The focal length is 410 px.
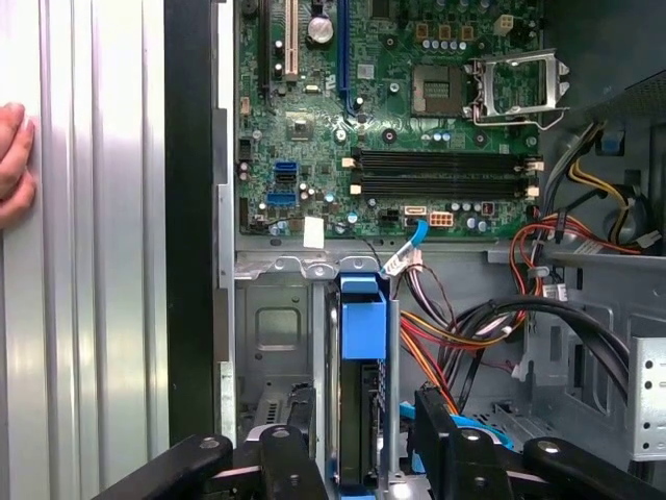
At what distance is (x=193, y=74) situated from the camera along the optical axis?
16.7cm

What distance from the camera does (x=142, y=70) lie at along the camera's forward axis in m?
0.332

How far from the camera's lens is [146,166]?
0.334 metres

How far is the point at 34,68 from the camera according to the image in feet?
1.074

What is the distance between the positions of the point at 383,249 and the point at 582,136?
185 millimetres

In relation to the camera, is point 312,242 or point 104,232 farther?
point 104,232

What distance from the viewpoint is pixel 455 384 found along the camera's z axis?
351 mm

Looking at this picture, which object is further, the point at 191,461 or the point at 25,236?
the point at 25,236

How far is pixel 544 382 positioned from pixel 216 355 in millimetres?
248

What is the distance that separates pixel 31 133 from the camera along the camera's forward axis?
31.9cm

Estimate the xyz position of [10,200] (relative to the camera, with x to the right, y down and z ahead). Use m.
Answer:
(-0.249, -0.042, 0.314)

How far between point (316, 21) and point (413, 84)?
0.297ft

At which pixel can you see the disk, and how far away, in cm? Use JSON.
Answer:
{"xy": [363, 418], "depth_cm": 19.9}

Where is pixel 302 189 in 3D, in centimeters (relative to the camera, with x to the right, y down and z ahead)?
(-2.4, -5.1, 32.1)

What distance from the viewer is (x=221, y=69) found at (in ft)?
0.568

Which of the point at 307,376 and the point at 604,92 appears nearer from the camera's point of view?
the point at 604,92

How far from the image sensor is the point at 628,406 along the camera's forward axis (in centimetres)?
20.4

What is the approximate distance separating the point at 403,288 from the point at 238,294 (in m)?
0.137
